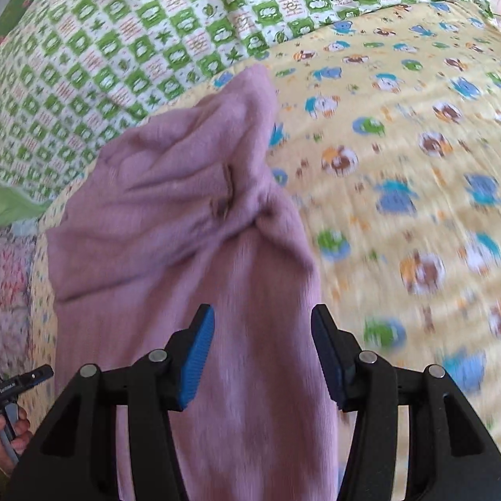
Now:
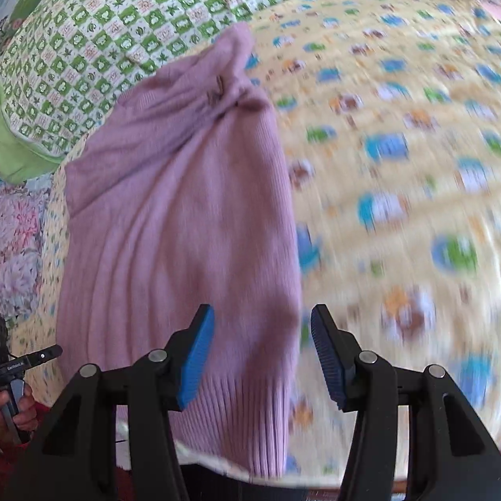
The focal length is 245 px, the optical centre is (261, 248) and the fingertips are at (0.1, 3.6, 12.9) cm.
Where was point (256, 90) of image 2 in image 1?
[284, 205]
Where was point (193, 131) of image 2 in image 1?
[195, 249]
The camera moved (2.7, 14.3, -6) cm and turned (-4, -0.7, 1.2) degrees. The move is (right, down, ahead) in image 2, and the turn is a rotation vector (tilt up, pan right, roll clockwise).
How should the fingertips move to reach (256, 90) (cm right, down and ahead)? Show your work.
Match in image 1: (284, 205)
Lens distortion: too large to triangulate
Depth ≈ 25.2 cm
Right of the camera ≈ -0.7 cm
Down from the camera ≈ -19.1 cm
Offset = (right, down, depth) - fingertips = (-0.7, -19.1, 25.2) - (0.1, 3.6, 12.9) = (-0.8, -22.7, 12.3) cm
Between the fingers? no
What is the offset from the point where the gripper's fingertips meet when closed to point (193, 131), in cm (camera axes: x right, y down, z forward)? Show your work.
Match in image 1: (195, 249)
Lens distortion: too large to triangulate
Depth ≈ 28.6 cm
Right of the camera ≈ -8.8 cm
Down from the camera ≈ -15.3 cm
Offset = (right, down, depth) - fingertips = (-8.8, -15.3, 28.6) - (0.1, 3.6, 12.9) = (-8.9, -18.9, 15.7) cm
Between the fingers? no
